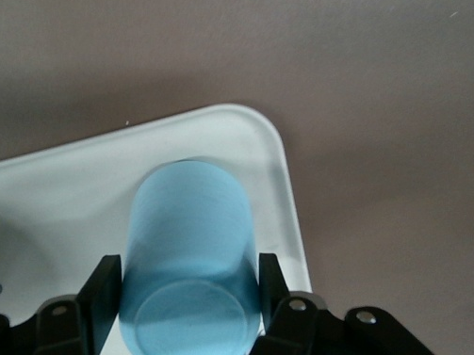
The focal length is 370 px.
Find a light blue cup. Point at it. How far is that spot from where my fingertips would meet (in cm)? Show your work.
Where the fingertips would meet: pixel (190, 271), depth ≈ 16.4 cm
Light blue cup: pixel (189, 289), depth ≈ 13.1 cm
Ahead = object depth - fingertip depth = 13.1 - 16.4 = -3.3 cm
Right of the fingertips ≈ 0.2 cm
Down from the fingertips ≈ -0.6 cm
Distance = √(ahead² + right² + down²) = √((-3.3)² + 0.2² + (-0.6)²) = 3.4 cm
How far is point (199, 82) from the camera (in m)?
0.210
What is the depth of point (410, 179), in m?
0.240
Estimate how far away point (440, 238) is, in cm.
25.3
